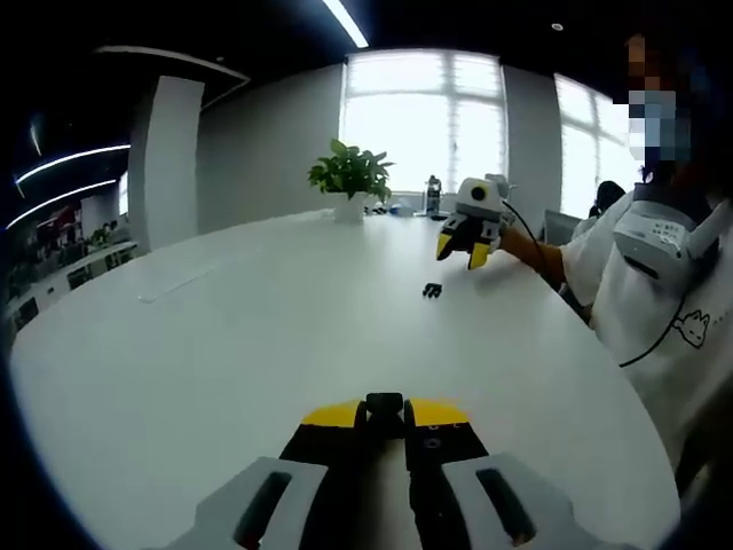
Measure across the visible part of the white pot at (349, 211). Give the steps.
Real size: about 12.3 cm
Edges: (334, 208), (363, 207)
Size in pixels = sqrt((363 - 334)^2 + (208 - 207)^2) = 29 px
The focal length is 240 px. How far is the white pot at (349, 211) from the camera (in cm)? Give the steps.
Distance from the camera = focal length * real size / size in pixels = 240 * 12.3 / 29 = 101.8 cm
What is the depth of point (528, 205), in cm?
205.0
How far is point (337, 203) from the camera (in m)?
0.987
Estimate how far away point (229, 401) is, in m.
0.127
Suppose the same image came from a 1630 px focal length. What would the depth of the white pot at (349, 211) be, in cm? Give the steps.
Distance from the camera = focal length * real size / size in pixels = 1630 * 12.3 / 29 = 691.3 cm
